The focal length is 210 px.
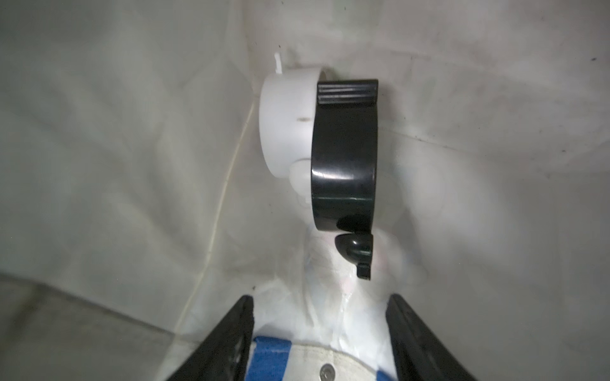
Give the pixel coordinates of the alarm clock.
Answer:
(343, 155)

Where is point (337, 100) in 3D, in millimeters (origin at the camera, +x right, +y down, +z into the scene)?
(13, -43, 116)

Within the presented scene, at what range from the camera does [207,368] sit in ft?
0.225

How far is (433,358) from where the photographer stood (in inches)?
2.51

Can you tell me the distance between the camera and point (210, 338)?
0.075m

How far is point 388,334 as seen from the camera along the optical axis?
0.216 metres

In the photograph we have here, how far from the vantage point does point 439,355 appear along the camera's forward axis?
0.066m

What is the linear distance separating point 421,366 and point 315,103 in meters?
0.111

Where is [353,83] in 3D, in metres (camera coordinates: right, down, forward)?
(0.021, -0.050, 0.112)

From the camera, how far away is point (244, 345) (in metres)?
0.095

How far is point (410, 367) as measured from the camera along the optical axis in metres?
0.073

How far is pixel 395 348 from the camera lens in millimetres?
85
